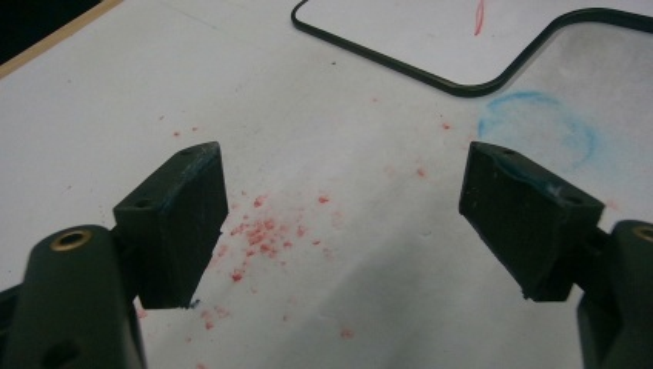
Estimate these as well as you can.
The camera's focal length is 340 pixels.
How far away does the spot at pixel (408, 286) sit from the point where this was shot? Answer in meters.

Close to 0.124 m.

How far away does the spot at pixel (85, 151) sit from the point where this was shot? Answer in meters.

Close to 0.217 m.

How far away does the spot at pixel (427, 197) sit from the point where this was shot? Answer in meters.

Close to 0.143 m.

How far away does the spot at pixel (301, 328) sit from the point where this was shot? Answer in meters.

Close to 0.126 m.

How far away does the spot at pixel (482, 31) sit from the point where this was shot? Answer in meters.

Close to 0.184 m.

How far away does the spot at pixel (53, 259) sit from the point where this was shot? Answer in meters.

Close to 0.064 m.

